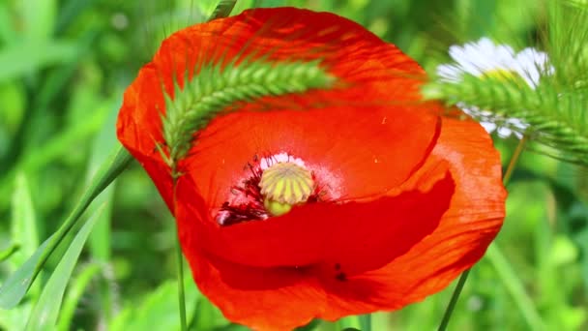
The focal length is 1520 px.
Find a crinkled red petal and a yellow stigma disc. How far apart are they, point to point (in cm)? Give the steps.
Crinkled red petal: pixel (306, 130), depth: about 31.3 cm
Yellow stigma disc: pixel (285, 187), depth: about 30.1 cm
Difference across the image: about 1.2 cm
Depth difference = 31.3 - 30.1 = 1.2 cm
Straight-line distance = sqrt(difference across the image^2 + depth difference^2) = sqrt(1.2^2 + 1.2^2) = 1.7 cm
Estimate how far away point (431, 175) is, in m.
0.29
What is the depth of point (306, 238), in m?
0.27
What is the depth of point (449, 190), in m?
0.28
